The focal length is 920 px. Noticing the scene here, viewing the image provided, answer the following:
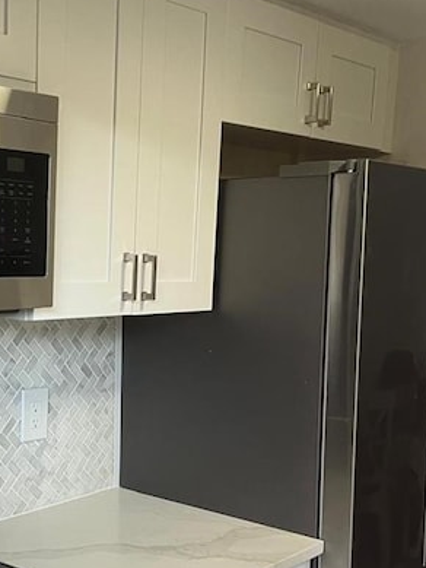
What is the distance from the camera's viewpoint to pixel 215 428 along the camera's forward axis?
2.28 meters

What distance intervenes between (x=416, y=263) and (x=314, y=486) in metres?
0.59

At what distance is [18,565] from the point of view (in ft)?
6.19

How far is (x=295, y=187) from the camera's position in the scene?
215 centimetres

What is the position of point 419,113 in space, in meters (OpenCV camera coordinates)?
(0.62, -0.51, 2.93)

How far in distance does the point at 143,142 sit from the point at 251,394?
65cm

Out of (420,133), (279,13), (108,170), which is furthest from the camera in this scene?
(420,133)

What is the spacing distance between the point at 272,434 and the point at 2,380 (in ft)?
2.15

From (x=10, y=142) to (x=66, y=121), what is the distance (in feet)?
0.74

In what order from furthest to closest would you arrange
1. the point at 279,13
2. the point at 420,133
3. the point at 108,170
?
the point at 420,133, the point at 279,13, the point at 108,170

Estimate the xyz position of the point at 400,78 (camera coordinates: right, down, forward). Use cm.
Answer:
(57, -63, 297)

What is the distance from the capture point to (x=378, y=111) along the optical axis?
290 centimetres

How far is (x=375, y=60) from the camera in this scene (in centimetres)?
286

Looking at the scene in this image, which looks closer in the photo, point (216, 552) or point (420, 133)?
point (216, 552)

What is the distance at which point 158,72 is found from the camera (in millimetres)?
2058

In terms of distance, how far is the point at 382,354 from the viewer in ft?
7.03

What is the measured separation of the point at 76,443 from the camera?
2.36 meters

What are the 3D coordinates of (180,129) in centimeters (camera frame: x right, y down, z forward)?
(-8, -35, 213)

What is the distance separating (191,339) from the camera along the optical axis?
234 cm

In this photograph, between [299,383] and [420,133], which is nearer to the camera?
[299,383]

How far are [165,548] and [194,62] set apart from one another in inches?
43.8

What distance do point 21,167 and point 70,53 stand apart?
0.30m
